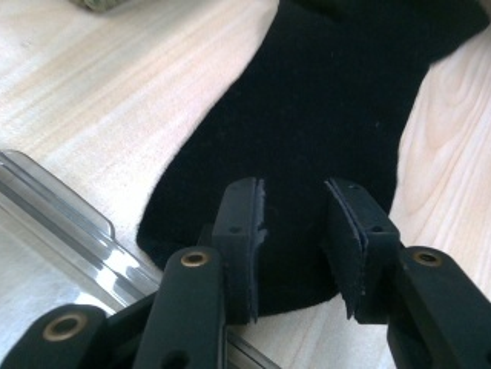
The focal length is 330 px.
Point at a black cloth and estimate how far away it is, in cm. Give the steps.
Location: (303, 126)
Endpoints: (235, 82), (395, 183)
Apparent size = √((395 - 235)² + (183 - 82)²) = 189 px
Real size ≈ 8.2 cm
Distance from the camera = focal length · real size / apparent size = 330 · 8.2 / 189 = 14.3 cm
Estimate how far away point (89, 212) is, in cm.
10.5
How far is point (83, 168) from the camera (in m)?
0.112
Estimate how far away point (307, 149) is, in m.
0.126
